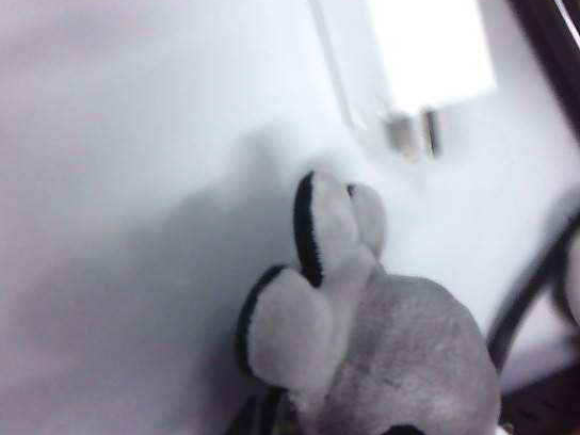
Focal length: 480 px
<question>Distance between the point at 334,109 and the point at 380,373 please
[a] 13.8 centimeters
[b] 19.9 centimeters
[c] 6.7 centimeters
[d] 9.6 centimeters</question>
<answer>d</answer>
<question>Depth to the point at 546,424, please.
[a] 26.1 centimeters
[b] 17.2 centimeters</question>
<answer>b</answer>
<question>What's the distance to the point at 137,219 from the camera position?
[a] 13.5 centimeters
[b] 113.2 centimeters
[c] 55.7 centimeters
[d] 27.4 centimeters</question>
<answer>a</answer>
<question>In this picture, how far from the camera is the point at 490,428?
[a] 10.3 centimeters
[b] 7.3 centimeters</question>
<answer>a</answer>
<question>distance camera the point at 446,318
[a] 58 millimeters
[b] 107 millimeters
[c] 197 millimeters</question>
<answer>b</answer>
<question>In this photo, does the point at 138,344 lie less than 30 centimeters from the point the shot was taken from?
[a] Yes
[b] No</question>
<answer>a</answer>
